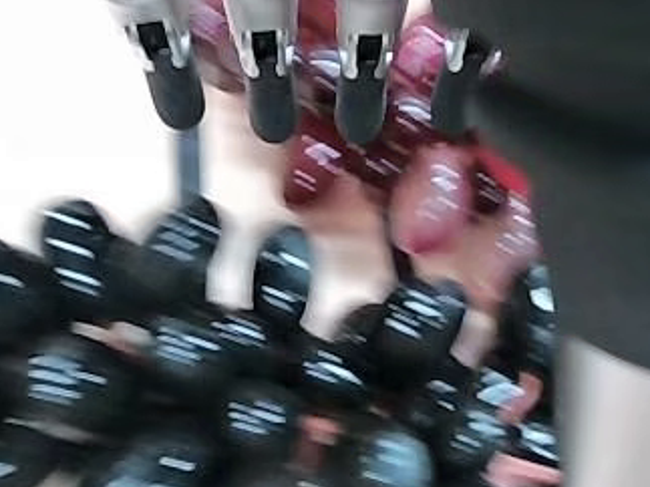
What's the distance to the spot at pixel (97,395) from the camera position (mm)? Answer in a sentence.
Measured from the camera, the spot at pixel (97,395) is 142 mm away.

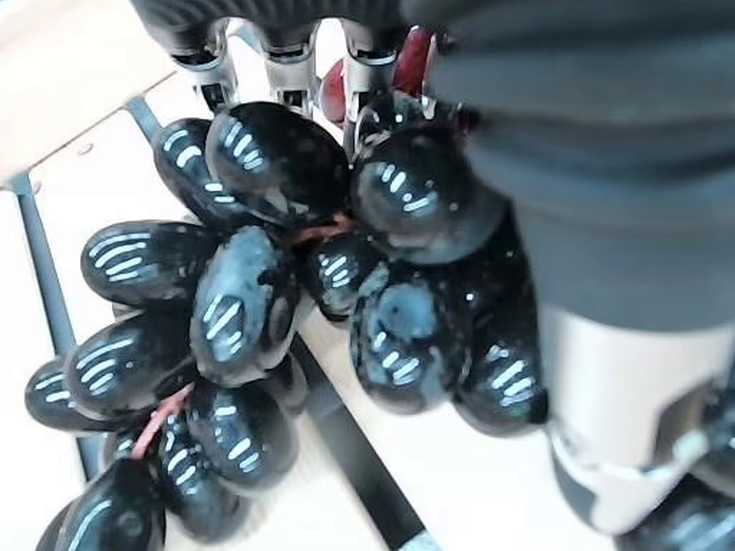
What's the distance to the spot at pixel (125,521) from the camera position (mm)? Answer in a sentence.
Measured from the camera, the spot at pixel (125,521) is 84 mm away.

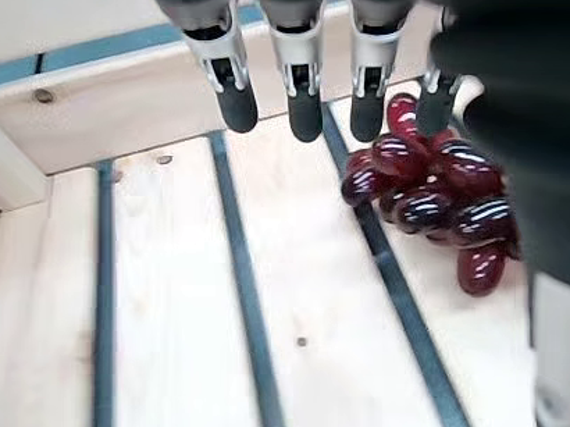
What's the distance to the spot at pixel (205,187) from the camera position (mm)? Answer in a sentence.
Measured from the camera, the spot at pixel (205,187) is 294 mm away.

